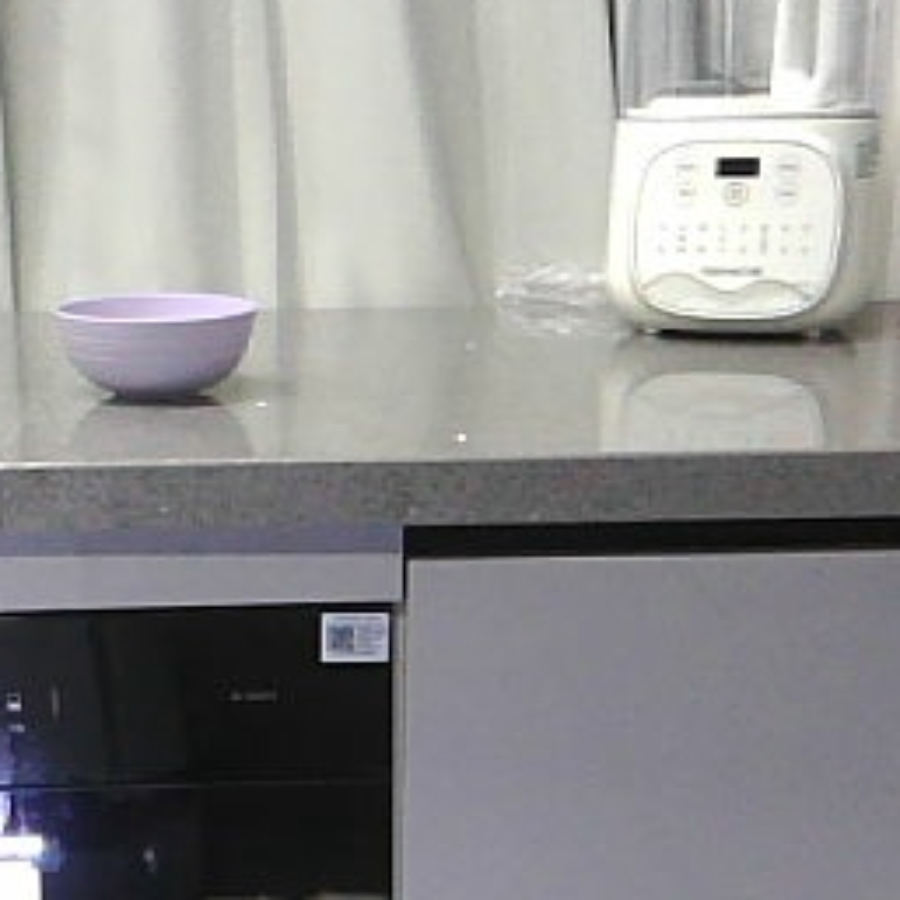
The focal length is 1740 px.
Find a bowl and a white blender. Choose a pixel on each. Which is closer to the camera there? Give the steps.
Bowl: at (145, 348), depth: about 108.5 cm
White blender: at (744, 194), depth: about 129.3 cm
Depths: 108.5 < 129.3
Closer: bowl
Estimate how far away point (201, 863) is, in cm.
104.8
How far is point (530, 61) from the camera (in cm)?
154.2
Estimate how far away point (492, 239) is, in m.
1.593
